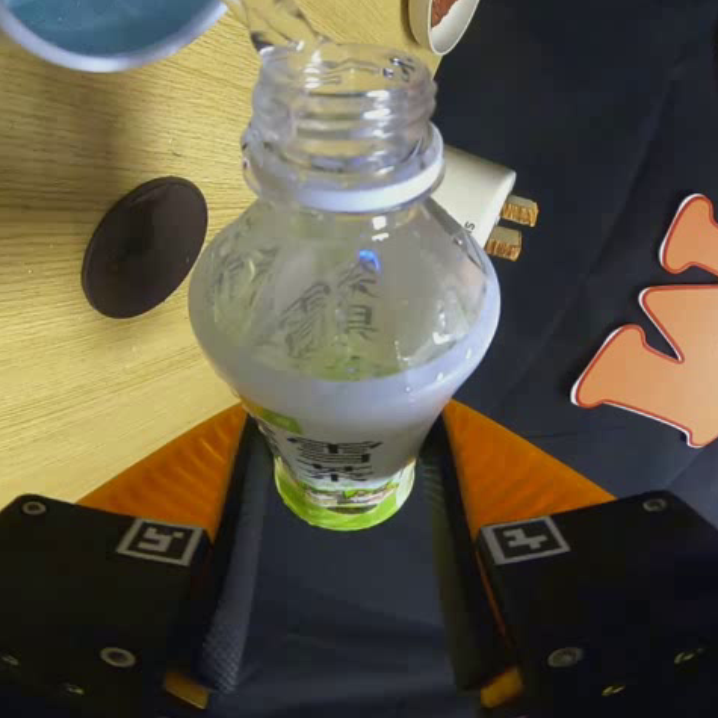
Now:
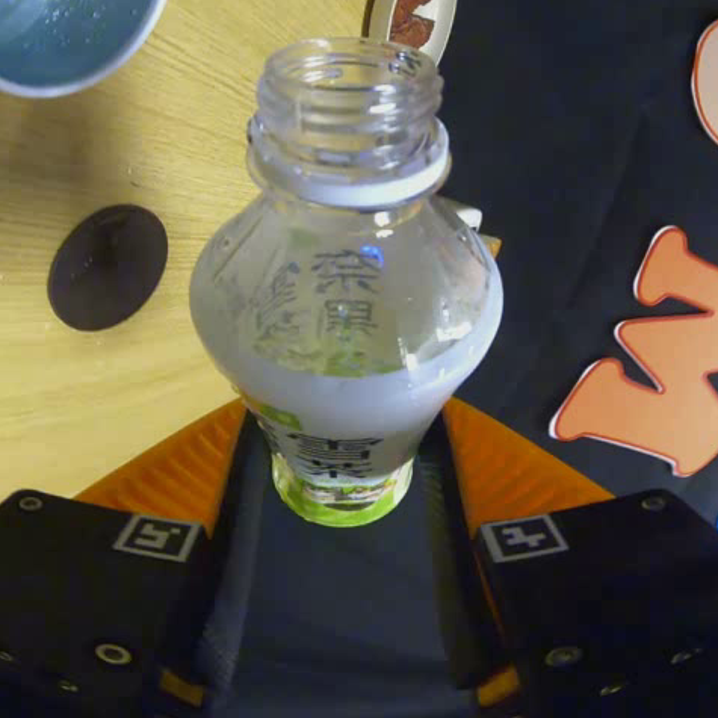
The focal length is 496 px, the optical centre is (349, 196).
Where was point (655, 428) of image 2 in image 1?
[672, 397]
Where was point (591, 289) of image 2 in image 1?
[618, 253]
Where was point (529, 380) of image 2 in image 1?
[555, 340]
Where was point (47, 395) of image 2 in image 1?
[81, 387]
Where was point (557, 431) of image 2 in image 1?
[577, 397]
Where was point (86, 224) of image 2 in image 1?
[124, 202]
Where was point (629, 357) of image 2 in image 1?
[652, 324]
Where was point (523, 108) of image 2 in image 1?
[554, 68]
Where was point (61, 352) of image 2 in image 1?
[94, 344]
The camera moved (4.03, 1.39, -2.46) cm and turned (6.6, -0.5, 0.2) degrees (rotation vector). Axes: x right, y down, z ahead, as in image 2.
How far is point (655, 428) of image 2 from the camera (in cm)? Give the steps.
Same point in image 1: (672, 397)
Lens distortion: too large to triangulate
Depth ≈ 51.2 cm
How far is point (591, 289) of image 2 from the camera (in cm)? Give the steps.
Same point in image 1: (618, 253)
Lens distortion: too large to triangulate
Depth ≈ 58.5 cm
